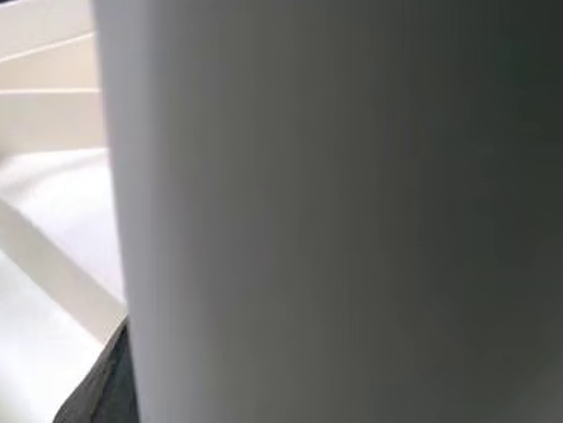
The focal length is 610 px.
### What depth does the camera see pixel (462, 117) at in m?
~0.046 meters

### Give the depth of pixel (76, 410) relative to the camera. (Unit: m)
~0.067 meters

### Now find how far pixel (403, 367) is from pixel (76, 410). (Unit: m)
~0.037 meters

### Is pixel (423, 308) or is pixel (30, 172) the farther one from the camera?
pixel (30, 172)

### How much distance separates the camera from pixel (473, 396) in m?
~0.055 meters

